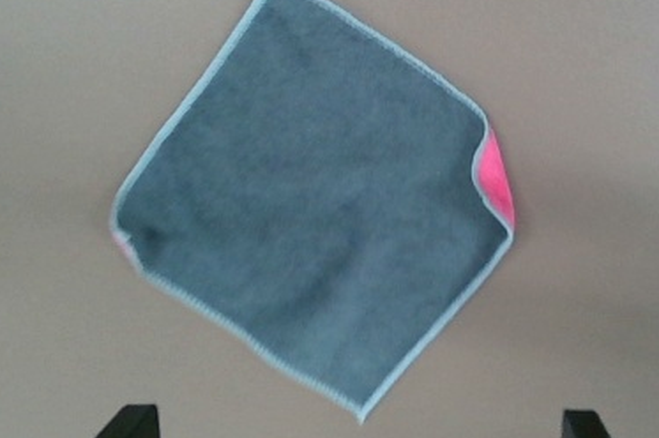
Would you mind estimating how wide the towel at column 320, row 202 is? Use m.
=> 0.238
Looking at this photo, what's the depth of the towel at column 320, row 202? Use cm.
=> 47.2
